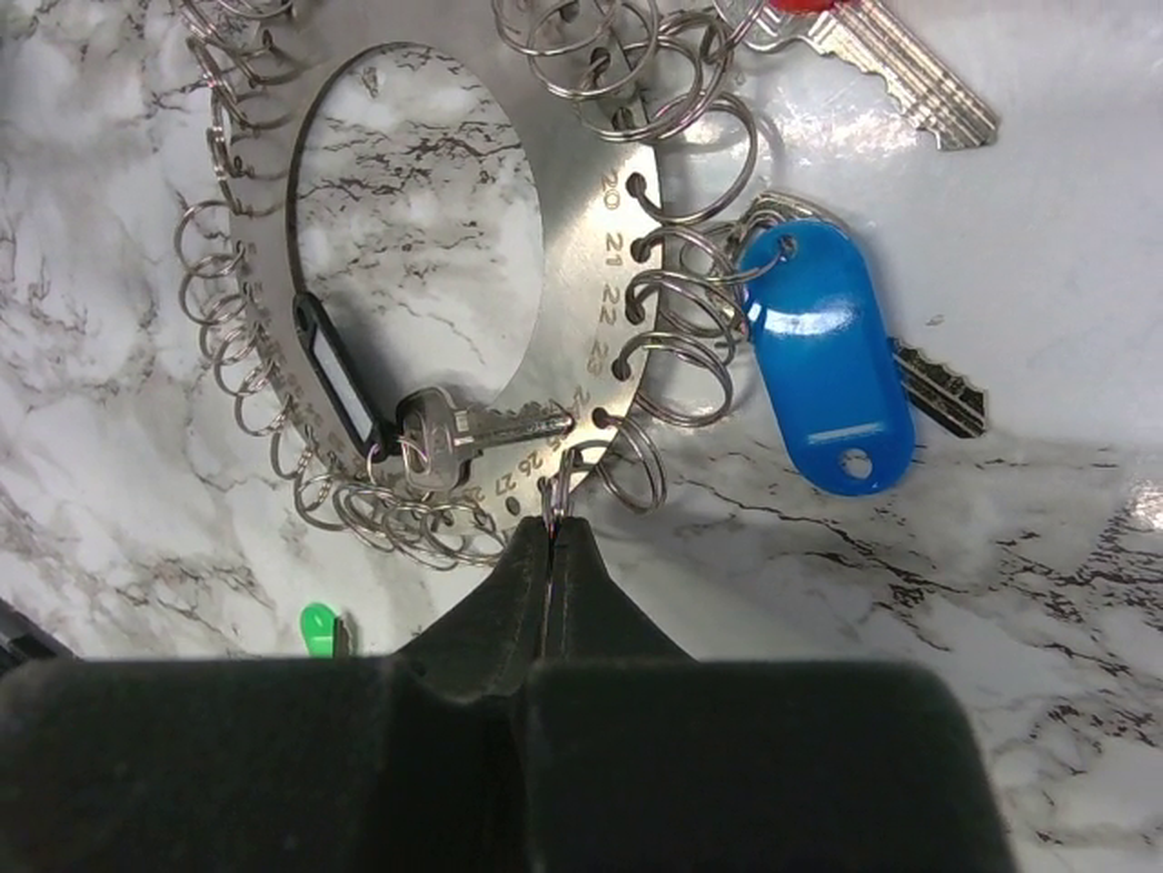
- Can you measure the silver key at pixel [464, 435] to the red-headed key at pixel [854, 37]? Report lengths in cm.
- Roughly 11.1 centimeters in a straight line.
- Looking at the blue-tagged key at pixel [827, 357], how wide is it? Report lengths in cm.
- roughly 2.2 centimeters
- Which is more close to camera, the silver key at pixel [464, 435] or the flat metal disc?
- That's the flat metal disc.
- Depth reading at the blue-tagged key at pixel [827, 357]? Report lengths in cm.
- Looks like 12.0 centimeters.
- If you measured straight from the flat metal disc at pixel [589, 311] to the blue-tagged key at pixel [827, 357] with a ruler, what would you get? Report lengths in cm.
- About 4.9 centimeters apart.
